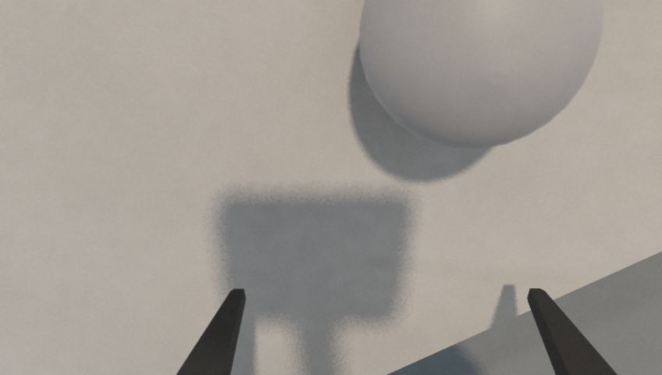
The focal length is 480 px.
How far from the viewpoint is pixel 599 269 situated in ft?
0.46

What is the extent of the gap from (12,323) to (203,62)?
5.15 inches

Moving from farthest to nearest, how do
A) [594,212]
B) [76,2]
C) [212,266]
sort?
1. [212,266]
2. [594,212]
3. [76,2]

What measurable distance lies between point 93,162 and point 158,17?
1.84 inches

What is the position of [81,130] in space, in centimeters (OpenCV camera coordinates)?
(-6.5, -1.5, 12.4)

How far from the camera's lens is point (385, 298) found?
0.15 metres

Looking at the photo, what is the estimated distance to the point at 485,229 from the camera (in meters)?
0.13

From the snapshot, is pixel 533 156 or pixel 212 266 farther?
pixel 212 266

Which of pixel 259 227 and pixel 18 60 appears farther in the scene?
pixel 259 227

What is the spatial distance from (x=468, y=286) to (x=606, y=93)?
67 millimetres

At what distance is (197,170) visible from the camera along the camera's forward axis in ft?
0.42

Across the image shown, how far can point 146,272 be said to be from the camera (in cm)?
15.2

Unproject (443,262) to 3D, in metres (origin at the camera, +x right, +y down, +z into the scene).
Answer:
(0.033, 0.022, 0.141)

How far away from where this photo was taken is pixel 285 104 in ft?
0.38

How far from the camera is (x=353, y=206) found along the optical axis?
0.433 feet

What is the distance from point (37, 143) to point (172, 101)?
0.136 feet

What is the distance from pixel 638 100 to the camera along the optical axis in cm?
10.9
